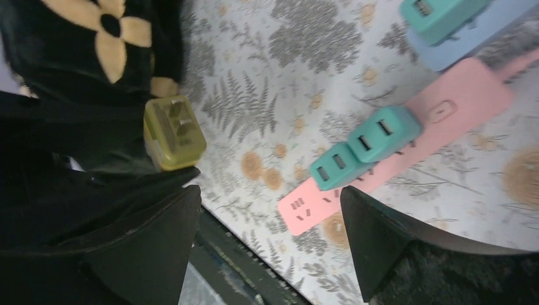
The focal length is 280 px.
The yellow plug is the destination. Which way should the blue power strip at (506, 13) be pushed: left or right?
left
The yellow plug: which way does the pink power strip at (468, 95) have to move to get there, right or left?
left
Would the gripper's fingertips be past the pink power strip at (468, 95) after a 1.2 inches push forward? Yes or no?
No.
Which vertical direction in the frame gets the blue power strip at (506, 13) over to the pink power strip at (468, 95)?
down
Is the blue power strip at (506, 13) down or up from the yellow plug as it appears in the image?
up
